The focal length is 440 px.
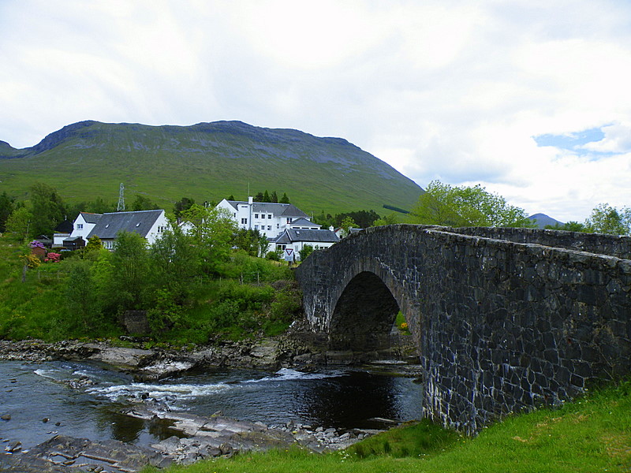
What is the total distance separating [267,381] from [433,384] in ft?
43.8

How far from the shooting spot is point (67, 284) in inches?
1433

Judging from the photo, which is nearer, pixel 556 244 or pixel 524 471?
pixel 524 471

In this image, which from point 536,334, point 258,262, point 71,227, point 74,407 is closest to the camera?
point 536,334

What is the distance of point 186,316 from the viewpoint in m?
34.0

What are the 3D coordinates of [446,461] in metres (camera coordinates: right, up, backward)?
(2.35, -4.02, -7.91)

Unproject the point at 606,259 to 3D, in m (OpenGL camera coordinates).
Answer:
(4.55, -0.36, -6.92)

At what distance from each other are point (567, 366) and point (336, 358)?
74.6ft

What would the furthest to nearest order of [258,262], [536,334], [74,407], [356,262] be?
[258,262], [356,262], [74,407], [536,334]

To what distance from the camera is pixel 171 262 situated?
118 ft

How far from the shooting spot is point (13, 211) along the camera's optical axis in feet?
227

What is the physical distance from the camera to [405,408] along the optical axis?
20.2m

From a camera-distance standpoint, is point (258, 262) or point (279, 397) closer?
point (279, 397)

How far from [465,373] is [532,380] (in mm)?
2776

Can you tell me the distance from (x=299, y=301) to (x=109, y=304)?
47.8 ft

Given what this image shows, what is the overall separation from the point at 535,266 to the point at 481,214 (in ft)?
108

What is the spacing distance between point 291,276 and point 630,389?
32.8 meters

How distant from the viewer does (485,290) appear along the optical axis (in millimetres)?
10344

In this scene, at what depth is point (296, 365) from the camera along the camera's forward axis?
27.9 meters

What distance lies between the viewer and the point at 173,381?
24547 mm

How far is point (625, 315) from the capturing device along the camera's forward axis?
21.7ft

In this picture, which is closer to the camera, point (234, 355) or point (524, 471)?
point (524, 471)

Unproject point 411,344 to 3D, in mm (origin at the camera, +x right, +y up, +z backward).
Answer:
(6668, -7546, -30828)
